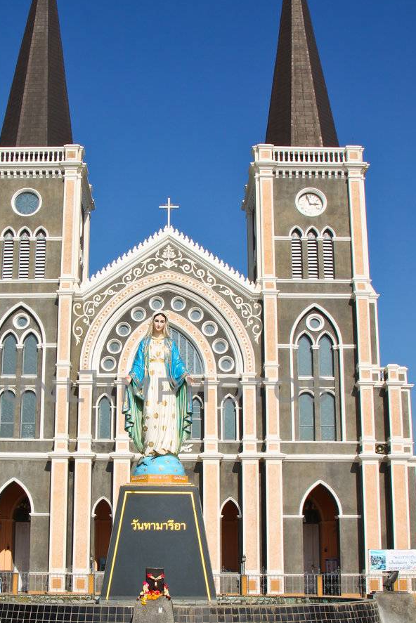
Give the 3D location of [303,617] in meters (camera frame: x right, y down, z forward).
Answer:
(1.34, 4.30, 11.73)

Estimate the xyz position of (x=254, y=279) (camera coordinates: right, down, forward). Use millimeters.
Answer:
(2393, -1626, 45196)

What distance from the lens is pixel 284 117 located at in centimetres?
4545

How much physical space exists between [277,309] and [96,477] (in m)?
11.7

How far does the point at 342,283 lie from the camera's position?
41583 mm

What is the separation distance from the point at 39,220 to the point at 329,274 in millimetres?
14552

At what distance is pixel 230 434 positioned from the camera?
39.6m

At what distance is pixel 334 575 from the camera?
37.3 m

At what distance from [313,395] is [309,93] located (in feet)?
53.1

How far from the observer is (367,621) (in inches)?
503

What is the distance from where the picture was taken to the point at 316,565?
4137cm

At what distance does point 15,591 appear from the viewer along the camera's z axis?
36168 millimetres

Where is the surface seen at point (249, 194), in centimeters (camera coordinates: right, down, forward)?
(221, -619, 4653)

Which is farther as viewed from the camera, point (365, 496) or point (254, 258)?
point (254, 258)

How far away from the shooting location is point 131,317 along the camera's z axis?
41148mm

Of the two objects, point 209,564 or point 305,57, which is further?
point 305,57

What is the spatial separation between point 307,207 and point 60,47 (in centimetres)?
1673

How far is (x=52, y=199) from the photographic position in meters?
42.8

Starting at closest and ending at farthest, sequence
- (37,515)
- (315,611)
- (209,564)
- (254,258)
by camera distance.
(315,611) < (209,564) < (37,515) < (254,258)

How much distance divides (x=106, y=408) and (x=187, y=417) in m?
22.8

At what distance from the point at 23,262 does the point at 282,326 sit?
13006 mm

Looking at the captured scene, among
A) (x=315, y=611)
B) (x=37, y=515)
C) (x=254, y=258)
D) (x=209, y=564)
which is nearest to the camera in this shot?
(x=315, y=611)

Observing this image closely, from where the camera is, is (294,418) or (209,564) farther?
(294,418)
